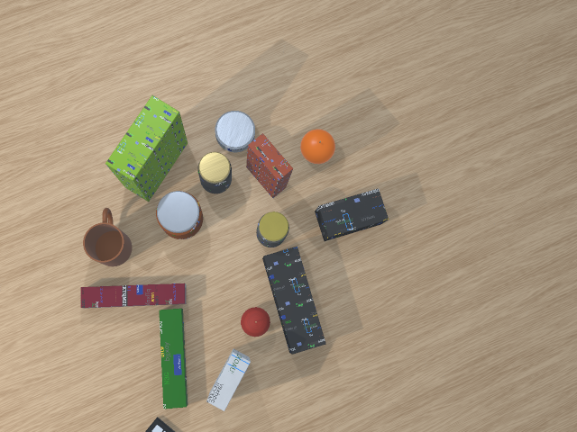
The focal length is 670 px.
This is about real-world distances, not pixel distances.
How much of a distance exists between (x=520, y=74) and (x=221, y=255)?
31.10 inches

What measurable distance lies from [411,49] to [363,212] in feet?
1.36

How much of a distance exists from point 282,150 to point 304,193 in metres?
0.10

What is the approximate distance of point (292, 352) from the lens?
4.340ft

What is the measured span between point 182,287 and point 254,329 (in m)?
0.17

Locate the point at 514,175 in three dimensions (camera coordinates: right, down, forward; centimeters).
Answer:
(50.0, -8.9, 148.9)

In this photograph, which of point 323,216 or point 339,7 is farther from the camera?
point 339,7

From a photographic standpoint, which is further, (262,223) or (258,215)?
(258,215)

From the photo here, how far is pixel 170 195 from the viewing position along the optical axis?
4.336ft

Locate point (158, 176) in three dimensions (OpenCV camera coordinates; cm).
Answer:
(-26.4, -8.0, 136.3)

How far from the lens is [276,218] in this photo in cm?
132.1

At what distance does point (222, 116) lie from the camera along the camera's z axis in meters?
1.42

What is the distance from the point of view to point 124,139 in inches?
47.47

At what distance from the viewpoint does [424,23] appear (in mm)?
1527

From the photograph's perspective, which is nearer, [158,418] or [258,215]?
[158,418]

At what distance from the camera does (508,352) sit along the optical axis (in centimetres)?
142.8

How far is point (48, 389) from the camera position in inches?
52.88
